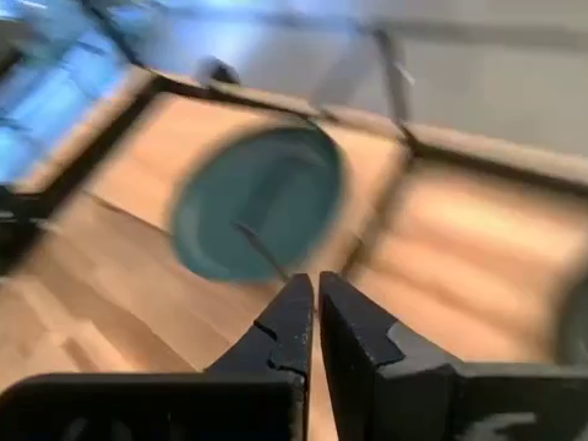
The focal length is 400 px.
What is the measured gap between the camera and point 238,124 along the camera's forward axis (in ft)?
1.784

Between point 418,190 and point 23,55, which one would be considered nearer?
point 418,190

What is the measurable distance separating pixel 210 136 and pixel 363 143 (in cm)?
21.9

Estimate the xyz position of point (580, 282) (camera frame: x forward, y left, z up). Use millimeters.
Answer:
(332, -233, -51)

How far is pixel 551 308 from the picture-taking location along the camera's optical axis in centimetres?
33.0

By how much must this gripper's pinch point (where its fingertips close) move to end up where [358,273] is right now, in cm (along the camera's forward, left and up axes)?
(29.3, -5.9, -3.4)

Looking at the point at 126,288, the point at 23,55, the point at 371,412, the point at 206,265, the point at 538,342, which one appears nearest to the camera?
the point at 371,412

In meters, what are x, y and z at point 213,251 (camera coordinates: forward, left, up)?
(0.420, 0.086, -0.033)

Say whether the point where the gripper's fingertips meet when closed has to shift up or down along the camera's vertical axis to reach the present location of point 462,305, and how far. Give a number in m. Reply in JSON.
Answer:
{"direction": "down", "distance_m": 0.056}

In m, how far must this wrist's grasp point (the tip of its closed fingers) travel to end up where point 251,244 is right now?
0.309

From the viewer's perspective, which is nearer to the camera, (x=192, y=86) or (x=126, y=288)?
(x=126, y=288)

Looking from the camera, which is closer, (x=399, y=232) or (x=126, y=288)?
(x=399, y=232)

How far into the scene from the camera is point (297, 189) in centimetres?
42.2

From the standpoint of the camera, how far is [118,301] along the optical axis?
48.8 cm

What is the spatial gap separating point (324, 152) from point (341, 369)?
13.76 inches

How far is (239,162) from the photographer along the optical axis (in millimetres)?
459

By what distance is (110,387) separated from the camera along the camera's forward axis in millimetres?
34

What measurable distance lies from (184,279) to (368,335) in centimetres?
43.1

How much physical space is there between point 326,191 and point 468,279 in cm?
15.3

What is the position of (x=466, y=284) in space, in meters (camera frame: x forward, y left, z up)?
(0.362, -0.154, -0.058)

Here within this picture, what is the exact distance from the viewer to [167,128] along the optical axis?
0.597 meters

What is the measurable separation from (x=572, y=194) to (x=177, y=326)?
41.7 cm

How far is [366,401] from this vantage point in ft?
0.209

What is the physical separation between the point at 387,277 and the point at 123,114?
0.569m

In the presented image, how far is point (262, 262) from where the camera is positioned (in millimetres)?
393

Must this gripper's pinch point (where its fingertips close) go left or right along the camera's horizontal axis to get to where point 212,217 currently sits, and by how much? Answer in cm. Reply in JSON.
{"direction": "left", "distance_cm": 9.8}

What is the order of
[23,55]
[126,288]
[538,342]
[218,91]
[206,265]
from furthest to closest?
1. [23,55]
2. [218,91]
3. [126,288]
4. [206,265]
5. [538,342]
